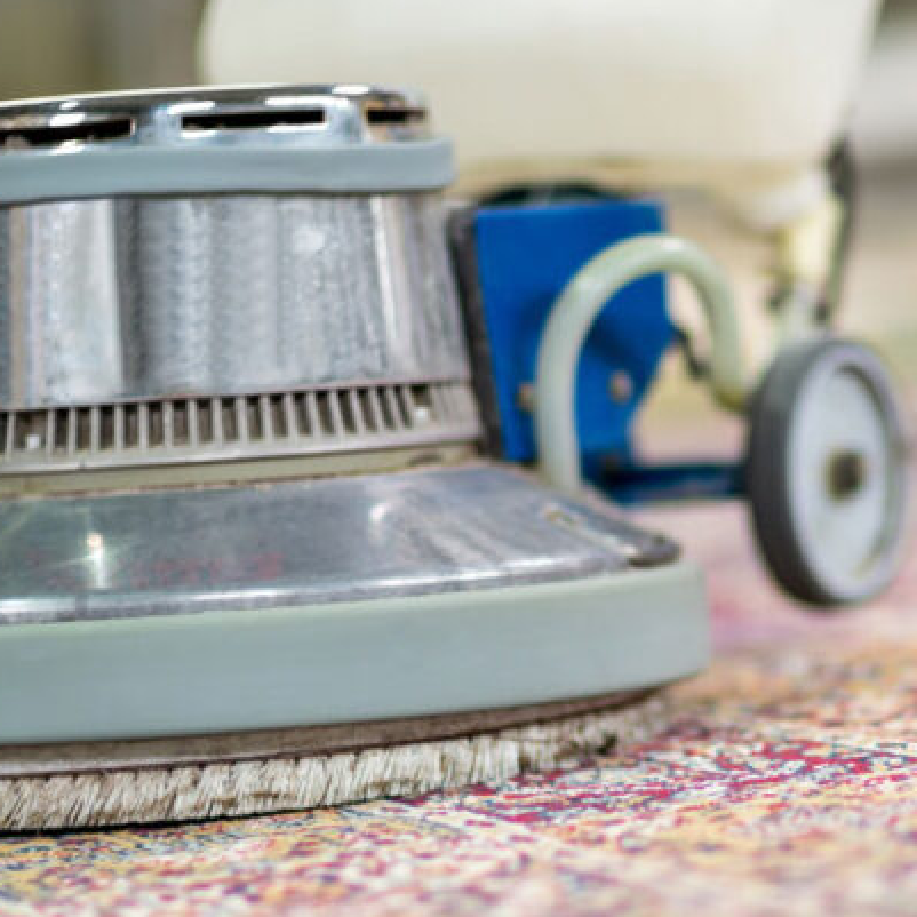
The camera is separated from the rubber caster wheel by 6.9 ft.
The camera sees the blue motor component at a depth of 6.7 ft.
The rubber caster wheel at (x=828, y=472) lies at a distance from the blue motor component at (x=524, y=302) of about 0.6 ft.
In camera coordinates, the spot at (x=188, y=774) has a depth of 6.1 ft.
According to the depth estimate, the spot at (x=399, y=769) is 6.2 ft from the camera.
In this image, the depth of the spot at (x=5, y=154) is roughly 6.1 ft.
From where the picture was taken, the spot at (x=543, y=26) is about 6.8 ft away.
